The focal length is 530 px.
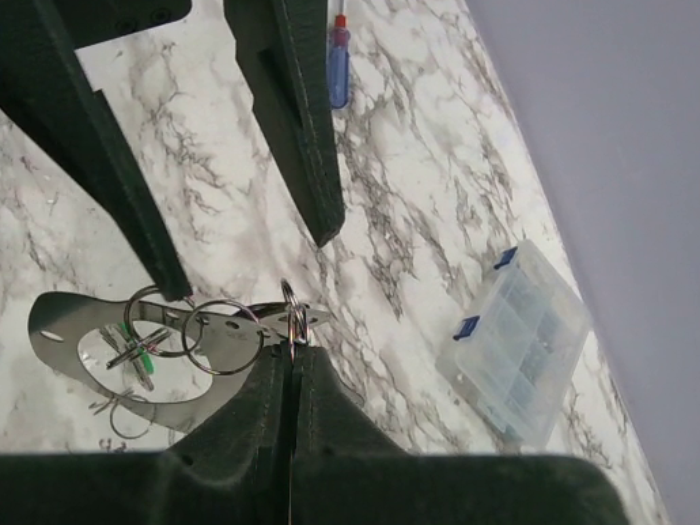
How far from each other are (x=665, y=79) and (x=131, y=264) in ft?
2.03

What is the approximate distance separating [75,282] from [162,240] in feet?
0.99

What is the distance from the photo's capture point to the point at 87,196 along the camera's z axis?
0.40 m

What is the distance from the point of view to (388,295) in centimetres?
53.9

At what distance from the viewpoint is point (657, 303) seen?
67.3 cm

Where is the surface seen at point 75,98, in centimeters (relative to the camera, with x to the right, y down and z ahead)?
(-5.3, -3.1, 10.1)

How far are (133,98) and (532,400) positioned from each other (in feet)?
1.56

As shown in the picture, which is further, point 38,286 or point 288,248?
point 288,248

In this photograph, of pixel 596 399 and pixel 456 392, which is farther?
pixel 596 399

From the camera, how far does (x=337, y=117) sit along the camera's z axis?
0.58m

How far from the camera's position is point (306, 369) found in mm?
118

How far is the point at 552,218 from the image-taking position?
752mm

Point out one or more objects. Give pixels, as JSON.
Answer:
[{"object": "thin wire keyring", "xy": [295, 312]}]

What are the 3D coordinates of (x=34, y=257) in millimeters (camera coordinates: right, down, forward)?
(-225, -4, 367)

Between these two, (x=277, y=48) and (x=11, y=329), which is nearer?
(x=277, y=48)

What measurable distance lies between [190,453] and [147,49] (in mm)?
487

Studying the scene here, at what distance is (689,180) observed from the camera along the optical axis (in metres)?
0.63

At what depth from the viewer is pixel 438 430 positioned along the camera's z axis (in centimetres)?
51.8
